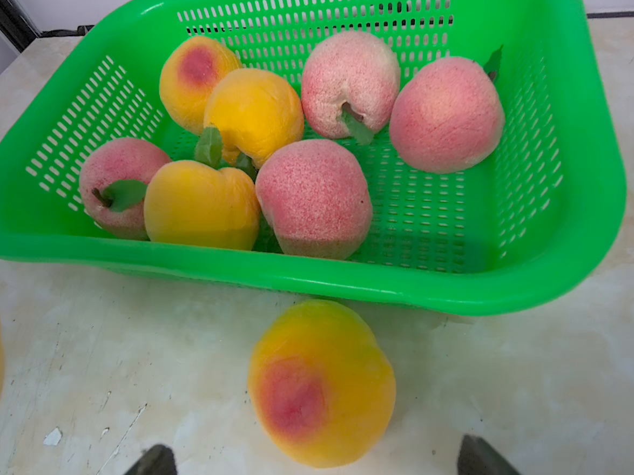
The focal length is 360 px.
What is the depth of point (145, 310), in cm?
28.9
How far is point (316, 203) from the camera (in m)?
0.213
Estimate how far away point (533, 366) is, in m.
0.210
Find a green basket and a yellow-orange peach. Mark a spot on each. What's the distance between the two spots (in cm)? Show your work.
Green basket: pixel (594, 168), depth ≈ 15.8 cm
Yellow-orange peach: pixel (321, 383), depth ≈ 16.5 cm
Difference across the image ≈ 14.9 cm
Depth difference = 16.5 - 15.8 = 0.7 cm
Distance = √(difference across the image² + depth difference²) = √(14.9² + 0.7²) = 14.9 cm
